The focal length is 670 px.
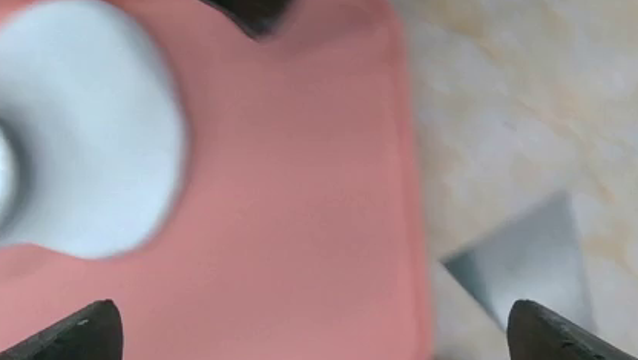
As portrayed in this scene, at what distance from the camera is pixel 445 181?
0.36 meters

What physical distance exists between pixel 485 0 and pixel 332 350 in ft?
0.67

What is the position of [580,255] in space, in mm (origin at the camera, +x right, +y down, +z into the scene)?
(147, 42, 368)

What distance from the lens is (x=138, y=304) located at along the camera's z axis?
1.059ft

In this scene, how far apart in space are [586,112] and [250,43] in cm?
19.1

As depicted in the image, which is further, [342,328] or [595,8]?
[595,8]

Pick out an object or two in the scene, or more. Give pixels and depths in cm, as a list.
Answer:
- dough [95, 127]: 31.2 cm
- metal scraper blade [523, 258]: 36.2 cm

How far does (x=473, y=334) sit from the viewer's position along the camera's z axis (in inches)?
13.96

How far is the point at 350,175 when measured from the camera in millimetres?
345

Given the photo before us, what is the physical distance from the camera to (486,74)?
14.32 inches

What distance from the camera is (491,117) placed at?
36.3cm

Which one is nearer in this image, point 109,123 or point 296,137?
point 109,123

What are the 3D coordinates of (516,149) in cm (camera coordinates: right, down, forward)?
(10.9, -1.7, 36.4)

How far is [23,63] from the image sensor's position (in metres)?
0.31

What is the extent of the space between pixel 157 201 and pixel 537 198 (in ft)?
0.67

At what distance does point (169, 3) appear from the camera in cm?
33.4

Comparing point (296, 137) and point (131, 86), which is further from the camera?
point (296, 137)

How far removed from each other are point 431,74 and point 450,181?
2.29 inches
